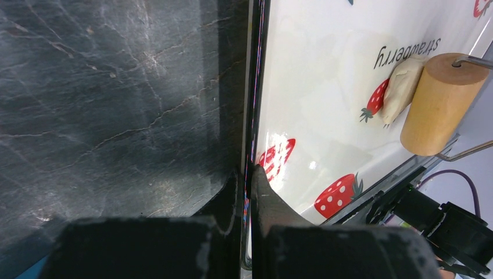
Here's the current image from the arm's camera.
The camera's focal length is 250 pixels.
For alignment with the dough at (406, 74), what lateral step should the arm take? 13.1cm to the right
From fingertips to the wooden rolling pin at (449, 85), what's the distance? 17.1cm
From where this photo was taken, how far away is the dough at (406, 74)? 20.6cm
